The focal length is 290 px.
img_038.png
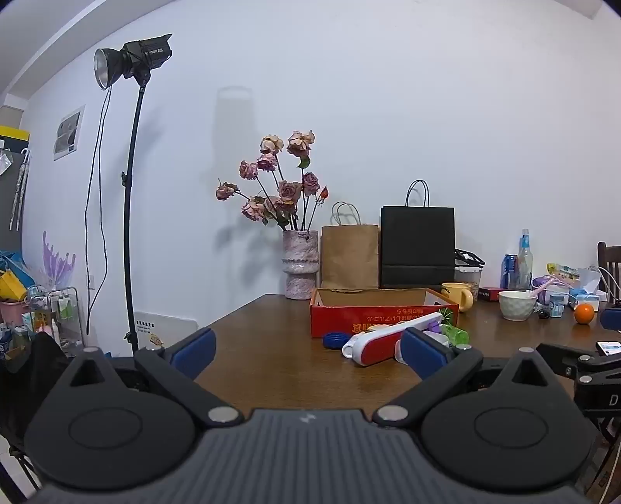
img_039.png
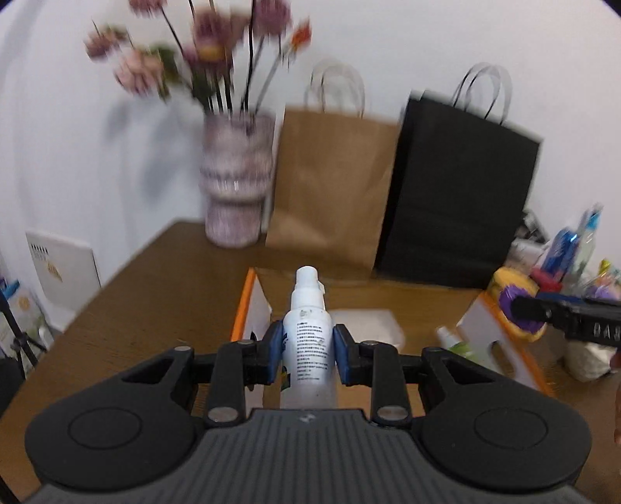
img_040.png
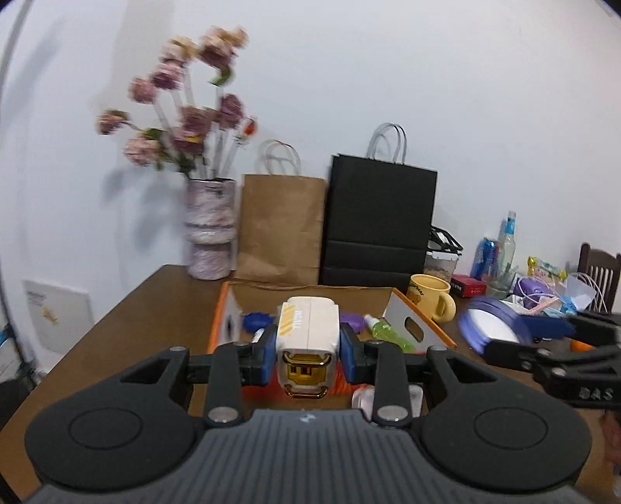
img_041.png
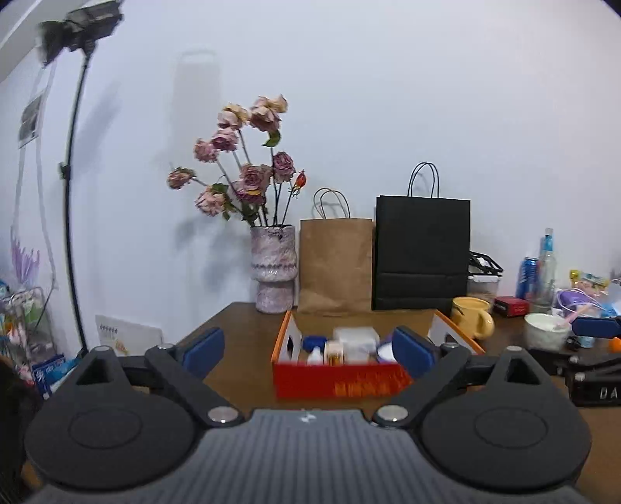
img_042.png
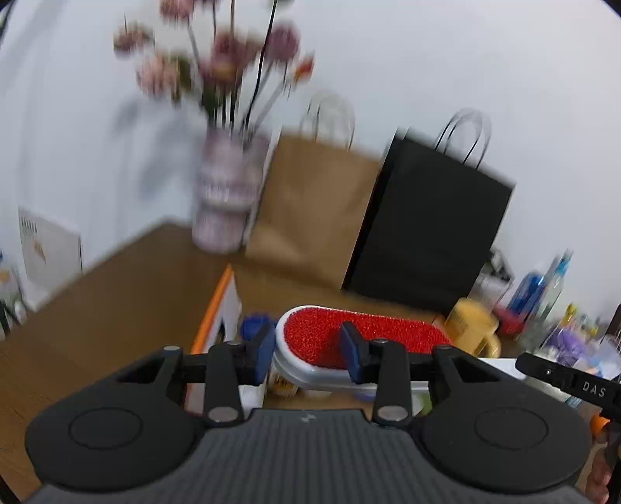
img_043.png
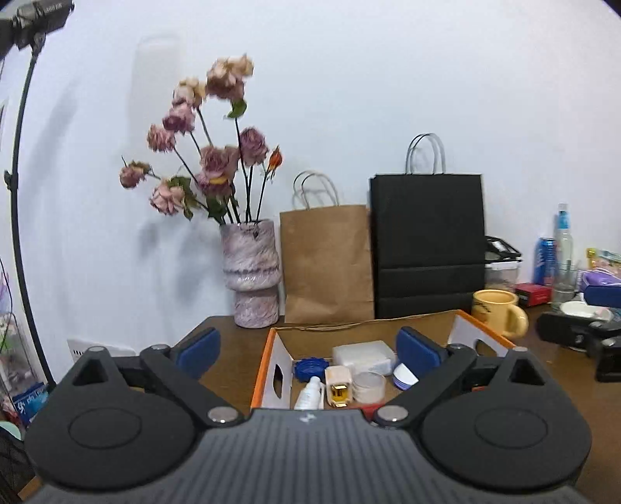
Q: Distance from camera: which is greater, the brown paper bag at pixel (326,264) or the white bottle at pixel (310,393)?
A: brown paper bag
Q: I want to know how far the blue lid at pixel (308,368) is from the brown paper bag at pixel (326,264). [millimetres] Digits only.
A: 282
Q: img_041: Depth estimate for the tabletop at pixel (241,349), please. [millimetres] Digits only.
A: 572
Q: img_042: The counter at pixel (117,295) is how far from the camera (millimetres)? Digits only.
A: 345
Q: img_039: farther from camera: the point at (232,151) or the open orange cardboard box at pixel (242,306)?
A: point at (232,151)
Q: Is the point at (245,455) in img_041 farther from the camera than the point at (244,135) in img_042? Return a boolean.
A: False
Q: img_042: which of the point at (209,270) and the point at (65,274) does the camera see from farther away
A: point at (65,274)
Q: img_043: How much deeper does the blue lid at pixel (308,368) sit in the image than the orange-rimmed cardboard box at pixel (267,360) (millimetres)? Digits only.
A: 62
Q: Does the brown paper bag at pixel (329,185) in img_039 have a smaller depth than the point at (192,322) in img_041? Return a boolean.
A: True
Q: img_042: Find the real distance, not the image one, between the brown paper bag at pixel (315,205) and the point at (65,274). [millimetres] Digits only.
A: 909
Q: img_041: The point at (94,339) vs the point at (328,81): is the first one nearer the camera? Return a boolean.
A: False
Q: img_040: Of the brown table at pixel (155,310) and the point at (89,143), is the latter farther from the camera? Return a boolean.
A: True
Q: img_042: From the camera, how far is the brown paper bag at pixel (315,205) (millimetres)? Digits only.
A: 548
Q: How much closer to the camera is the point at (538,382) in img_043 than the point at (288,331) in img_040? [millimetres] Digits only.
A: 73
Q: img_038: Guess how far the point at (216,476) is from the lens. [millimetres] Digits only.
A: 38
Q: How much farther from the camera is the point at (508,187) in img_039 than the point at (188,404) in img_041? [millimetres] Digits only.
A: 352
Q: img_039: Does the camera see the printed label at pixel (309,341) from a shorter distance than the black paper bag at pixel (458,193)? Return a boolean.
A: True
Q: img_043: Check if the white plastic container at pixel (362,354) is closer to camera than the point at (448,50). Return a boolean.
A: True
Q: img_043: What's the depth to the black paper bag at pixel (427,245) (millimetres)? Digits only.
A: 578
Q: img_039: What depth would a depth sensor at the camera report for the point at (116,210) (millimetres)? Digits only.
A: 634
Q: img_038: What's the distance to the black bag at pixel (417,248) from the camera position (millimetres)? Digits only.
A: 917
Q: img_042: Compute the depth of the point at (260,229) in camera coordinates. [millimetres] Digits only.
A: 587
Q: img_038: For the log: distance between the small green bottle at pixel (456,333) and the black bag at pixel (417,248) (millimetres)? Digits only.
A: 506
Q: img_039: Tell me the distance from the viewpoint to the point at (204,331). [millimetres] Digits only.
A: 335
